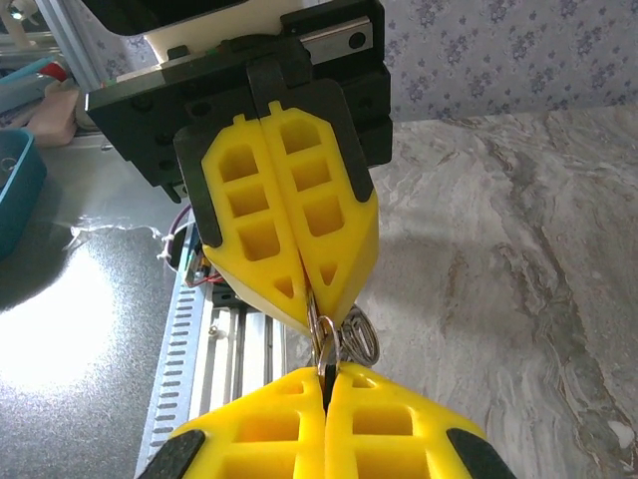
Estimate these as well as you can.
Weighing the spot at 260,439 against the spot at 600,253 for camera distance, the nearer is the spot at 260,439.
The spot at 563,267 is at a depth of 45.6 centimetres.
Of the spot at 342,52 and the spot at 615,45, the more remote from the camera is the spot at 615,45.
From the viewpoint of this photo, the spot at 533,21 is 63.4 centimetres away.
